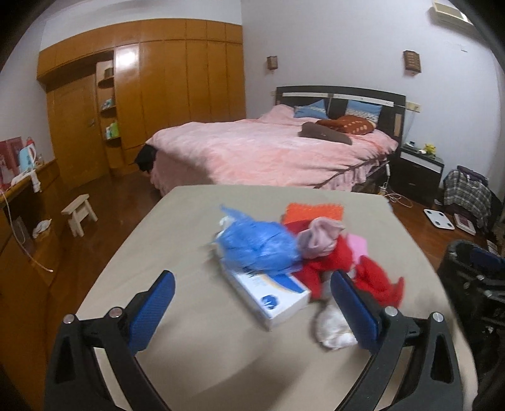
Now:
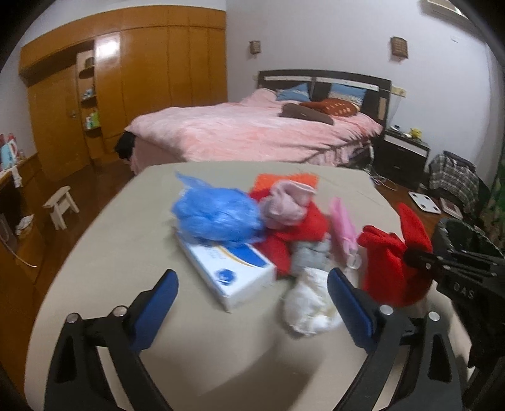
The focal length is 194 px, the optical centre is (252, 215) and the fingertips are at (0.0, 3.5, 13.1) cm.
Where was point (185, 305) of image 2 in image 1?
[230, 325]
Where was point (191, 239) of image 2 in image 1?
[236, 268]
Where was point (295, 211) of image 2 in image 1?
[329, 244]
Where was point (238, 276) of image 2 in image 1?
[280, 301]
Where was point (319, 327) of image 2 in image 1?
[345, 343]
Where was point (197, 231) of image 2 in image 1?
[244, 262]
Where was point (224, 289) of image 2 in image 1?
[269, 312]
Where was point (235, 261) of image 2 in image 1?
[275, 287]
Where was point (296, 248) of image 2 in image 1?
[328, 276]
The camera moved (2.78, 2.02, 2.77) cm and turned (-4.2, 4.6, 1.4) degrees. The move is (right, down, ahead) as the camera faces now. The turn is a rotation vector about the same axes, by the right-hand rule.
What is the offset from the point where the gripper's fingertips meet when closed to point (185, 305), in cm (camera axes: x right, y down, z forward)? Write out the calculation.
Same point in image 1: (230, 325)
Lens distortion: too large to triangulate
Estimated depth ≈ 16.8 cm
Right of the camera ≈ -6.6 cm
Down from the camera ≈ 8.8 cm
Offset = (right, down, depth) - fingertips = (-6.6, 8.8, 16.8) - (0.0, 3.5, 13.1) = (-6.6, 5.3, 3.7) cm
Would the fingertips close on that exact spot? no
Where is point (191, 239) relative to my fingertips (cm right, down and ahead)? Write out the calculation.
Same point in image 1: (236, 268)
Lens distortion: too large to triangulate
Estimated depth ≈ 20.0 cm
Right of the camera ≈ -6.6 cm
Down from the camera ≈ 2.6 cm
Offset = (right, down, depth) - fingertips = (-6.6, 2.6, 20.0) - (0.0, 3.5, 13.1) = (-6.6, -0.9, 6.9) cm
Would the fingertips close on that exact spot? no
